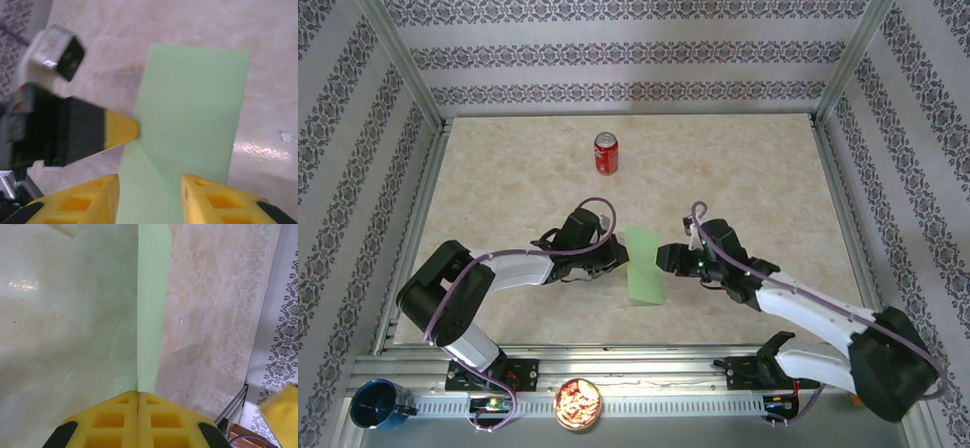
The paper at pixel column 151, row 309: still ahead of the fingertips after they advance 4 cm in the direction they face?
A: Yes
B: No
Answer: A
By how much, and which way, is the paper at pixel column 151, row 309 off to the side of the gripper (centimetres)?
Answer: right by 1.1 cm
